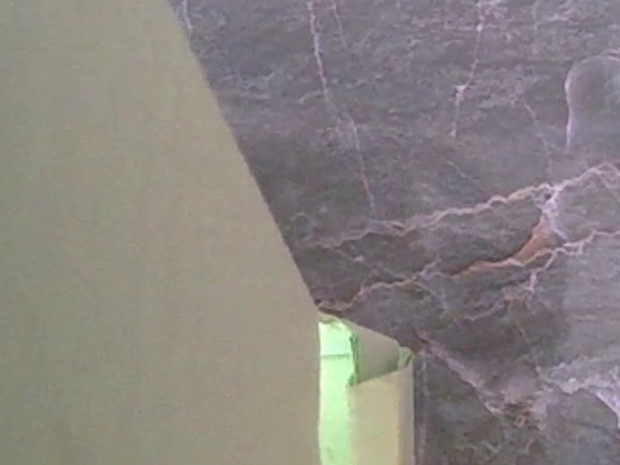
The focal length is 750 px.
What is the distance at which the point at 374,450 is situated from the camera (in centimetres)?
8.5

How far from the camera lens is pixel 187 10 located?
0.439ft

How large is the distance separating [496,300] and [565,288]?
11 mm

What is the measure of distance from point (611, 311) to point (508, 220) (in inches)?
0.85

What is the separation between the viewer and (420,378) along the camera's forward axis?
11.9 centimetres

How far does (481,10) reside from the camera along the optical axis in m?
0.12

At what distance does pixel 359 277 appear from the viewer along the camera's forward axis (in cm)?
12.3

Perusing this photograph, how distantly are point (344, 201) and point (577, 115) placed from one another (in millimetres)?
41

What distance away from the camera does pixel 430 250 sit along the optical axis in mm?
121

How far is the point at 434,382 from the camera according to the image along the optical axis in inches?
4.66

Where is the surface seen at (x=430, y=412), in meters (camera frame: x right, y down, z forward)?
(0.019, 0.029, 0.118)

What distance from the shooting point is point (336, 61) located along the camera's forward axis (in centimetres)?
12.7

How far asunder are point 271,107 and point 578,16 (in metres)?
0.05

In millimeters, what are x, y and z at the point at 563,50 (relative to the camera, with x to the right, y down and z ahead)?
(42, -30, 119)

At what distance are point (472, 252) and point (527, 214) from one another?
0.036 feet

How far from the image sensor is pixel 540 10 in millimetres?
121

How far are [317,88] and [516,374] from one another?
0.189 ft

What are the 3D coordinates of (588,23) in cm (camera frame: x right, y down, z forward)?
(4.6, -3.4, 11.9)
